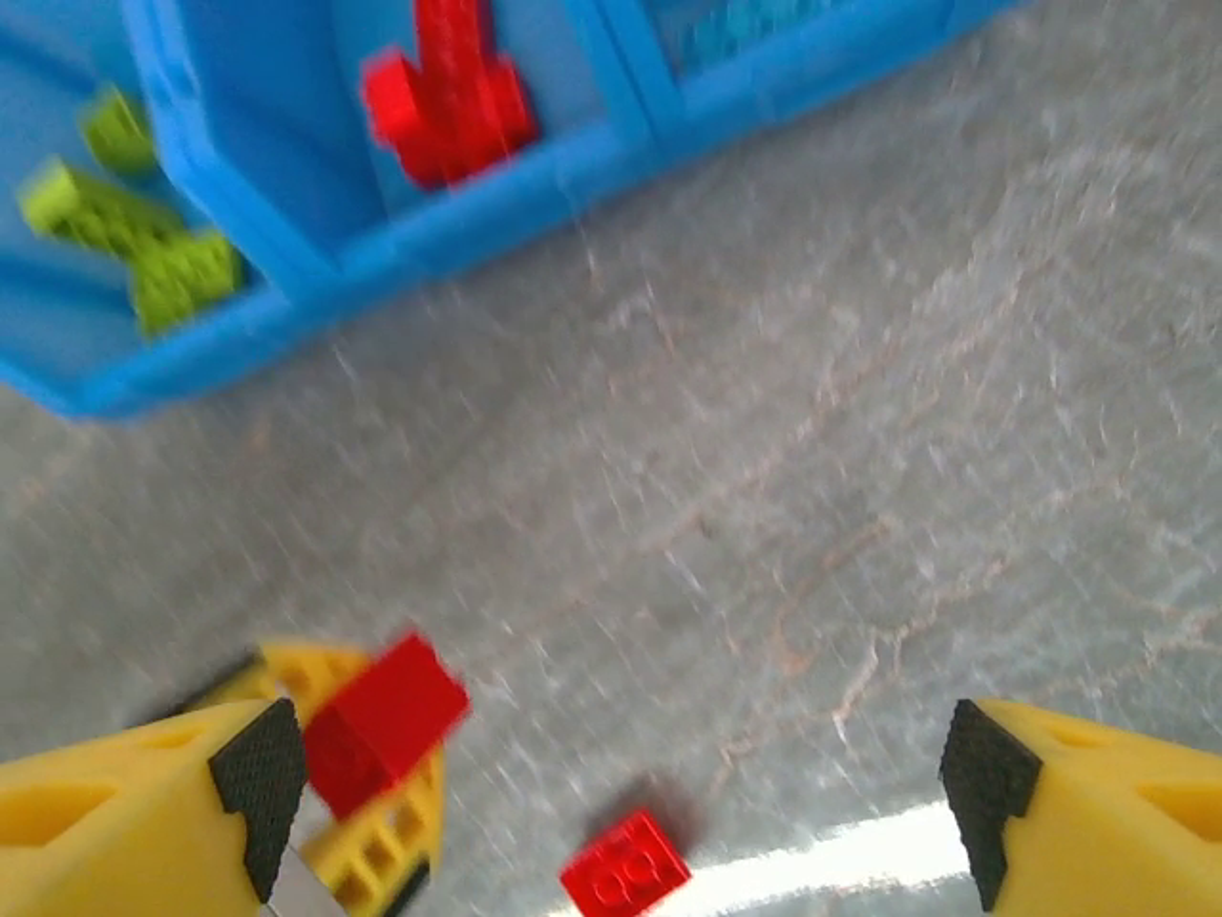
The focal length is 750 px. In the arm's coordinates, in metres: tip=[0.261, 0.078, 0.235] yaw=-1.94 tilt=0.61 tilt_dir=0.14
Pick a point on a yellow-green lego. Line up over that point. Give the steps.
Yellow-green lego: at (69, 205)
Going straight down, the gripper lands at: (795, 574)
Error right in the picture ≈ -0.321 m
Error up in the picture ≈ 0.170 m
Picture right, in the arm's axes = (cos(yaw), sin(yaw)) = (cos(-1.94), sin(-1.94)) = (-0.361, -0.933)
Picture up, in the arm's axes = (-sin(yaw), cos(yaw)) = (0.933, -0.361)
Move = error right × picture right + error up × picture up = -0.321 × (-0.361, -0.933) + 0.170 × (0.933, -0.361) = (0.274, 0.238) m
New position = tip + move = (0.261, 0.078) + (0.274, 0.238) = (0.535, 0.316) m
Length of the move = √(0.274² + 0.238²) = 0.363 m
Already lined up (within 0.02 m)? 0.363 ≥ 0.02, so no
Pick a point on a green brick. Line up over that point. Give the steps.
Green brick: at (184, 276)
Going straight down, the gripper lands at: (795, 574)
Error right in the picture ≈ -0.300 m
Error up in the picture ≈ 0.147 m
Picture right, in the arm's axes = (cos(yaw), sin(yaw)) = (cos(-1.94), sin(-1.94)) = (-0.361, -0.933)
Picture up, in the arm's axes = (-sin(yaw), cos(yaw)) = (0.933, -0.361)
Move = error right × picture right + error up × picture up = -0.300 × (-0.361, -0.933) + 0.147 × (0.933, -0.361) = (0.245, 0.227) m
New position = tip + move = (0.261, 0.078) + (0.245, 0.227) = (0.506, 0.305) m
Length of the move = √(0.245² + 0.227²) = 0.334 m
Already lined up (within 0.02 m)? 0.334 ≥ 0.02, so no
